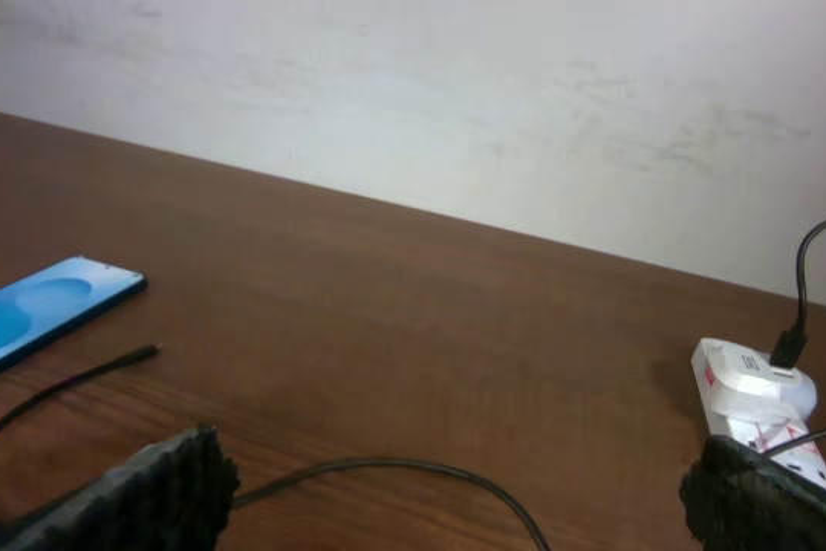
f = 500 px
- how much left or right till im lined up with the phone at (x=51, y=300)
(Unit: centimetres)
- 31 centimetres left
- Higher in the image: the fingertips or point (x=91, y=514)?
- the fingertips
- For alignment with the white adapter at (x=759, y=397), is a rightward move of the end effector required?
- yes
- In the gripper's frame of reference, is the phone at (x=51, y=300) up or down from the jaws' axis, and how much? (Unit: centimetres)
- 10 centimetres down
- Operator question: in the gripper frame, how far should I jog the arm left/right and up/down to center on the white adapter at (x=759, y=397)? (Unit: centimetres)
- 20 centimetres right, 14 centimetres down
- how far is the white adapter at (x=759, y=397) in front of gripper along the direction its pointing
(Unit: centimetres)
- approx. 20 centimetres
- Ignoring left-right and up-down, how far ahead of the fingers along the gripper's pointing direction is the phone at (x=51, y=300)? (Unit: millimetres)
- approx. 247 millimetres
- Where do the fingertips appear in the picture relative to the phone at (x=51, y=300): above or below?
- below
